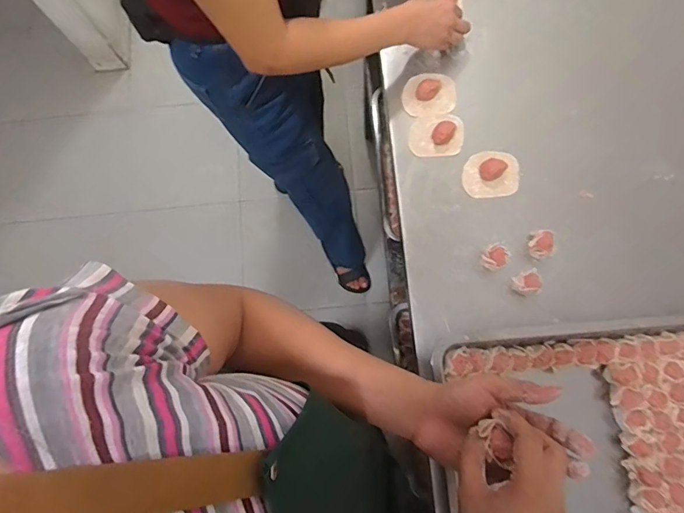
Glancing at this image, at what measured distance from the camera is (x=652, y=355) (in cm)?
60.9

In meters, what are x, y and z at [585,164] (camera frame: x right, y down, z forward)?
(0.394, -0.149, 0.725)

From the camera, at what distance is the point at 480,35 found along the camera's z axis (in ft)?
2.549

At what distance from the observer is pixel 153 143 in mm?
1821

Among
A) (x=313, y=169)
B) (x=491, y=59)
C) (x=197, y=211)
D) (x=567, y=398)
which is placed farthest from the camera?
(x=197, y=211)

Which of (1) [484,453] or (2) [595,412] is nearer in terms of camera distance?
(1) [484,453]

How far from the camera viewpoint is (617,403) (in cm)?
60.7

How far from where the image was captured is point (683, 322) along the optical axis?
1.968ft

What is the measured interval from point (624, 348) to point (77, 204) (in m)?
1.963

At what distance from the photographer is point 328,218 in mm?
1160

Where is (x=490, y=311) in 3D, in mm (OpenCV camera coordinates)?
(216, 80, 653)

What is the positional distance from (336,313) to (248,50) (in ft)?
3.425

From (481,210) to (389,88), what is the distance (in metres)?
0.258

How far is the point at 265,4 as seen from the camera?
19.98 inches

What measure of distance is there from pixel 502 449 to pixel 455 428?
0.138 ft

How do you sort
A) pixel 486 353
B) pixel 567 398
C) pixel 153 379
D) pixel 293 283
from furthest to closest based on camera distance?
pixel 293 283 > pixel 567 398 > pixel 486 353 > pixel 153 379

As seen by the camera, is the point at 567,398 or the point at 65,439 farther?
the point at 567,398

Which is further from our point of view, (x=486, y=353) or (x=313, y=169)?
(x=313, y=169)

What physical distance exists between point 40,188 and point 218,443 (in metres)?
2.035

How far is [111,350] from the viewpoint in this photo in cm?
21.8

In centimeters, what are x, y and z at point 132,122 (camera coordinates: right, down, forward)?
(-85.4, -54.8, 182.7)

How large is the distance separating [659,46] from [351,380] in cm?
80.0

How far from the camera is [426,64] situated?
2.470ft
